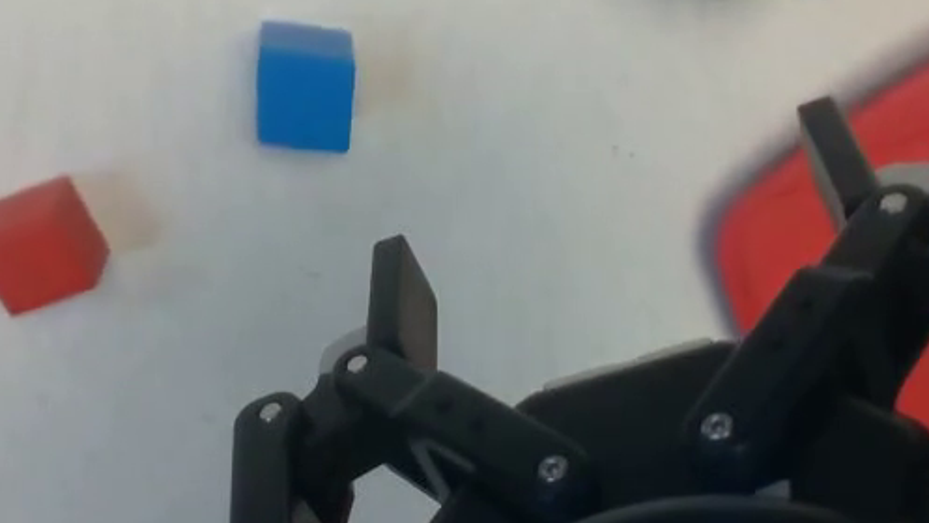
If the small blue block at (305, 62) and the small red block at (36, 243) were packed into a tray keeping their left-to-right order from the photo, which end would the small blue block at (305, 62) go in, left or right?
right
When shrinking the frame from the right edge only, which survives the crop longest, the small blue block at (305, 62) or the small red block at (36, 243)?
the small red block
